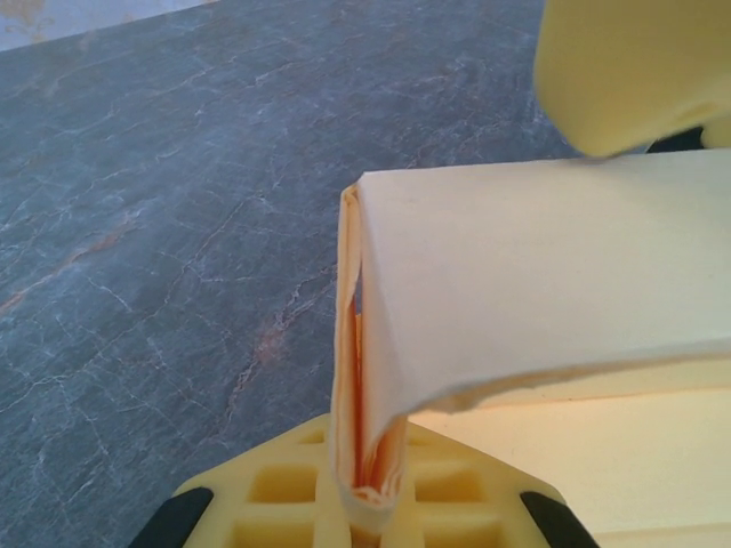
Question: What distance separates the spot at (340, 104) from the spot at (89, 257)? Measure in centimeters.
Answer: 16.9

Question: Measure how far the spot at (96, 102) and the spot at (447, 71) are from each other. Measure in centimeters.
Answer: 23.3

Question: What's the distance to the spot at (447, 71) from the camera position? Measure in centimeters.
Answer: 30.8

